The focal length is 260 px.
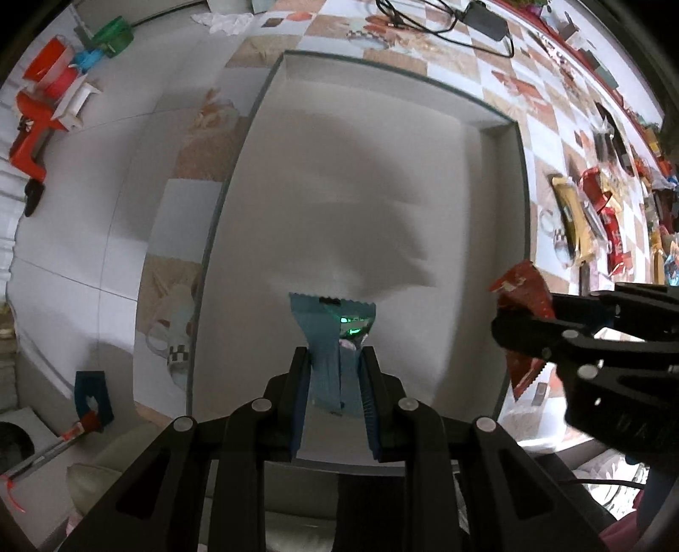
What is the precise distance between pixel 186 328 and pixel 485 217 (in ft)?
0.792

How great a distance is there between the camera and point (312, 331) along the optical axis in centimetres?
10.7

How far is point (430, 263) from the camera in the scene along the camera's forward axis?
0.174m

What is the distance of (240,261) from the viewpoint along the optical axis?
16.7cm

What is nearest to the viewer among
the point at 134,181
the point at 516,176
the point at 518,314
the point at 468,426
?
the point at 468,426

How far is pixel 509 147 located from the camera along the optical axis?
0.161 metres

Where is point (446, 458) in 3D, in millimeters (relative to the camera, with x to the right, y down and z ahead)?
(29, 43, 52)

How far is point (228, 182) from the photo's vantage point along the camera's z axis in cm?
13.7

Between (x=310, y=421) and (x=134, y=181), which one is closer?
(x=310, y=421)

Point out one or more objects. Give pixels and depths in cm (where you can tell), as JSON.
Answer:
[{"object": "empty white tray", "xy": [496, 127], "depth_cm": 16.8}, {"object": "checkered tabletop", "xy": [501, 71]}, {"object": "red packet", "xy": [524, 292], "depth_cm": 10.2}]

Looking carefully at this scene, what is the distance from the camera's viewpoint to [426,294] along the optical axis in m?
0.174

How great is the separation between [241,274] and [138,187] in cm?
89.4

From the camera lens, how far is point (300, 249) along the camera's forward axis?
0.169m

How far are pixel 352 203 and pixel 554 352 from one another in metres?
0.149

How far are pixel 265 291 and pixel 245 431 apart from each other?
0.112 meters

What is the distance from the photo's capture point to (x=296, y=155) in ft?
0.553

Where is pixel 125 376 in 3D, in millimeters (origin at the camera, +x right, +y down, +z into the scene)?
(-770, 322, 702)

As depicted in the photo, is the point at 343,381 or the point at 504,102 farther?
the point at 504,102
